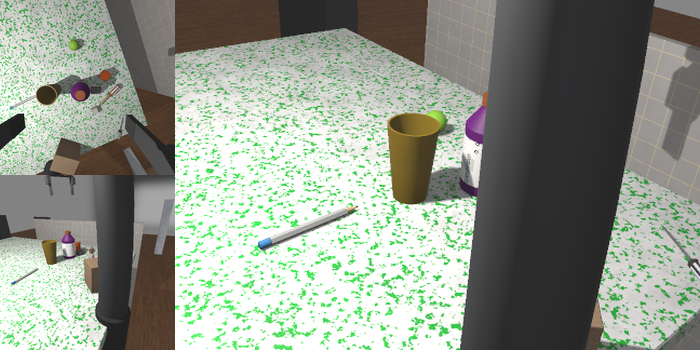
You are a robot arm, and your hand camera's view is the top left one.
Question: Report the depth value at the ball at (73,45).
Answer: approx. 32.6 centimetres

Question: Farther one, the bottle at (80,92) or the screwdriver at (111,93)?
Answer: the screwdriver

